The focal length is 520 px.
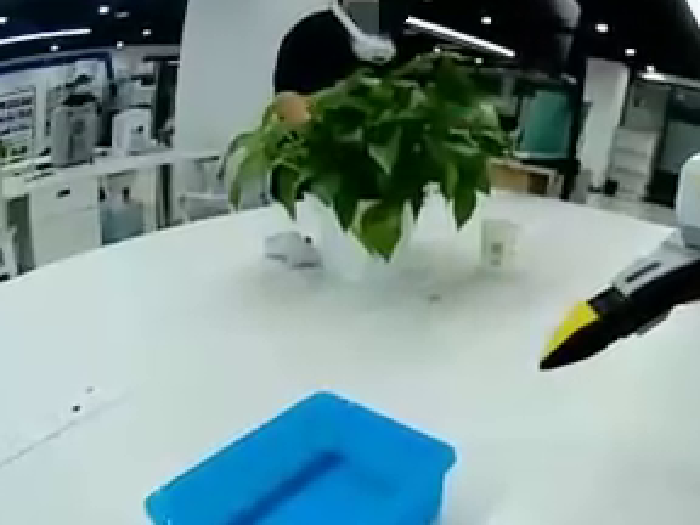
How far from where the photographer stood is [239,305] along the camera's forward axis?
0.689 meters

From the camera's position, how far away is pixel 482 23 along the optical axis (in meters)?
4.856

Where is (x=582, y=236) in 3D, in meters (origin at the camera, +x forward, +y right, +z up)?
(1.177, 0.562, 0.077)

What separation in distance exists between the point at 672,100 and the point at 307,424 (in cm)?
624.1

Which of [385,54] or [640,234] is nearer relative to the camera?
[640,234]

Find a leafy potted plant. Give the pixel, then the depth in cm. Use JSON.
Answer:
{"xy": [375, 142], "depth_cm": 61.6}

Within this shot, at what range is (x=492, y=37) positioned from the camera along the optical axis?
15.956ft

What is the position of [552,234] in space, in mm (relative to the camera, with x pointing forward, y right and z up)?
(1170, 480, 78)

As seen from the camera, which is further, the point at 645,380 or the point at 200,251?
the point at 200,251

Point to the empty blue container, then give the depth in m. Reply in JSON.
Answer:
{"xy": [300, 499], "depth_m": 0.331}

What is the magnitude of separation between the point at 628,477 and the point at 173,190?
342.4cm

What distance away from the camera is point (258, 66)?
134.61 inches

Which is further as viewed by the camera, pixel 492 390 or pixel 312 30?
pixel 312 30

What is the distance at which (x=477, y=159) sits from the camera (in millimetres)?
639

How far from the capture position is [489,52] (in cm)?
490.8

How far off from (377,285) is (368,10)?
3.677 feet

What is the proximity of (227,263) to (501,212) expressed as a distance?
2.710 ft

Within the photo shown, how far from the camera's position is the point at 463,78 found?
26.63 inches

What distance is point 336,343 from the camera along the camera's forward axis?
576 millimetres
